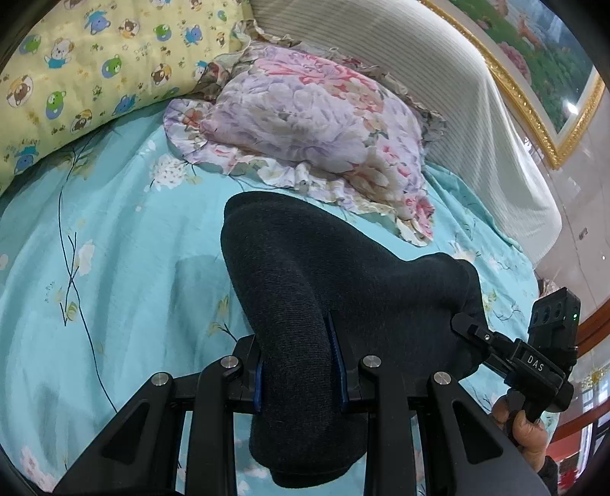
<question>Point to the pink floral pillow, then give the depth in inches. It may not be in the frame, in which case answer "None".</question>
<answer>x=317, y=125, 11.1 in</answer>
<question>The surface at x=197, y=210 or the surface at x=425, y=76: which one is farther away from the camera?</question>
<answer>the surface at x=425, y=76</answer>
